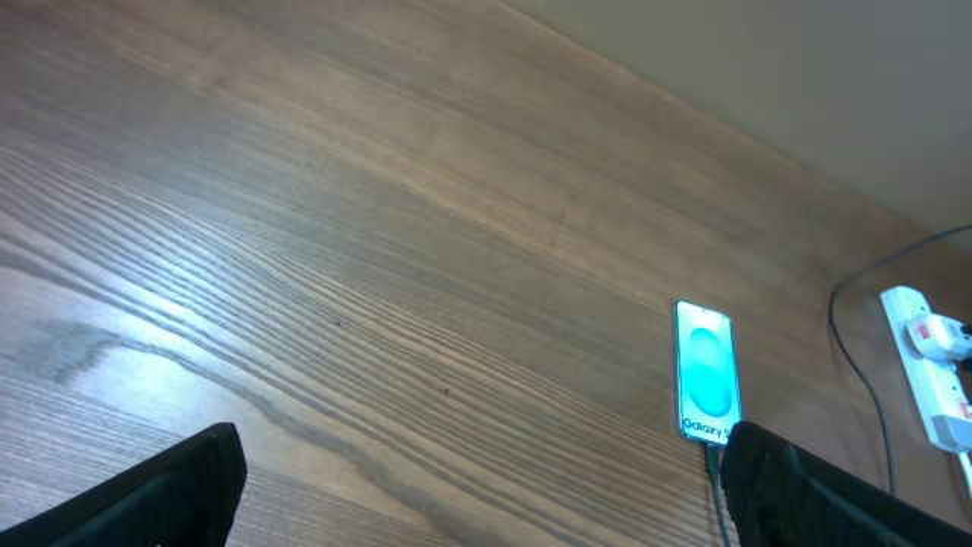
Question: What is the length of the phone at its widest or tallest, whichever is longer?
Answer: My estimate is 13.9 centimeters.

